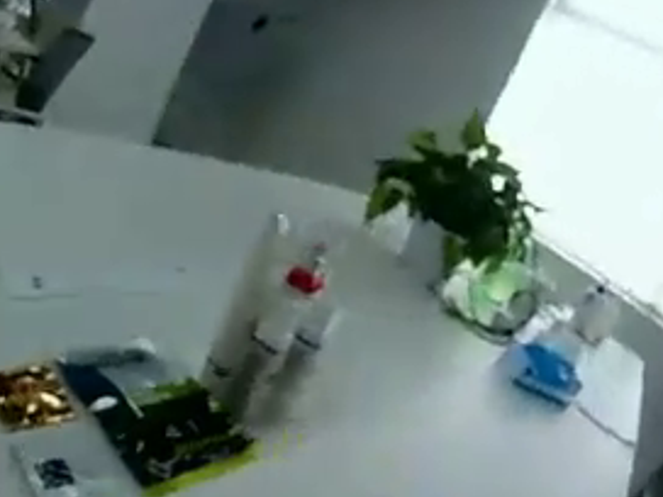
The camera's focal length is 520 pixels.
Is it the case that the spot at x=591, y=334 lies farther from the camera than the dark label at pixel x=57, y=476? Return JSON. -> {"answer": true}
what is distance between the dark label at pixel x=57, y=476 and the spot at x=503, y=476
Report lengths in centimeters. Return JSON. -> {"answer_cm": 46.3}
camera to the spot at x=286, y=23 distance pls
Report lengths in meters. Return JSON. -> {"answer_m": 3.142}
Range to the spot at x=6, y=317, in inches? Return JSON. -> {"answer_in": 15.1}
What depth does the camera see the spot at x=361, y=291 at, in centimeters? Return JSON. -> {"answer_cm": 87.1}
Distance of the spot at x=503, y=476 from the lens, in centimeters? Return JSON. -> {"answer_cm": 52.3}
